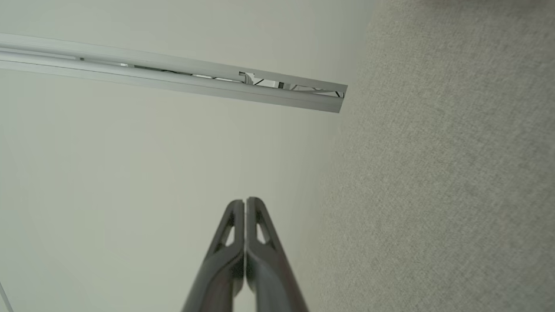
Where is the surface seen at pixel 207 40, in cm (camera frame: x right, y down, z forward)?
(-15.5, -25.2, 64.3)

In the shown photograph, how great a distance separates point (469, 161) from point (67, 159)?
0.863m

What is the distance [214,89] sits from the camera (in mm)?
686

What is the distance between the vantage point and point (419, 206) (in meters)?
0.216

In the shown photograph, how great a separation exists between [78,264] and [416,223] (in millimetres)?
1051

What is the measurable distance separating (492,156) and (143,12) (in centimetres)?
66.5

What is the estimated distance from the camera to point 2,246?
817 mm

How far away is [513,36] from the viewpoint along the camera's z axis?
0.171 m

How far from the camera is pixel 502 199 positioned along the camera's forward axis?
15.8 cm

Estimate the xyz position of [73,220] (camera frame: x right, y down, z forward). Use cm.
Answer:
(-61.7, 19.3, 79.9)

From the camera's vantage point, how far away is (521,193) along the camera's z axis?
0.150m

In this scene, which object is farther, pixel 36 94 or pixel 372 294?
pixel 36 94

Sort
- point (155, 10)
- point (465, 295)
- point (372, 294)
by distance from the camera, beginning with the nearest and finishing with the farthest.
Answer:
point (465, 295), point (372, 294), point (155, 10)

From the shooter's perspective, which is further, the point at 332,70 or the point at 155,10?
the point at 332,70

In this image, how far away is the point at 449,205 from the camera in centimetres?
19.0

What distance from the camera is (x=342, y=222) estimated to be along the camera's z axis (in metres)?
0.338

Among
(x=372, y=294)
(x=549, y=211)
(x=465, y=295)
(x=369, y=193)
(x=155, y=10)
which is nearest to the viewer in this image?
(x=549, y=211)

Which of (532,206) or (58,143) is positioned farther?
(58,143)

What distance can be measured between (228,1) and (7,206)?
33.55 inches

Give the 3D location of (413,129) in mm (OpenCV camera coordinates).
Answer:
(104, -19, 239)

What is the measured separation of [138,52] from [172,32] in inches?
3.56

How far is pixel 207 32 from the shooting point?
2.086 feet

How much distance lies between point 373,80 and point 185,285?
2.982 ft
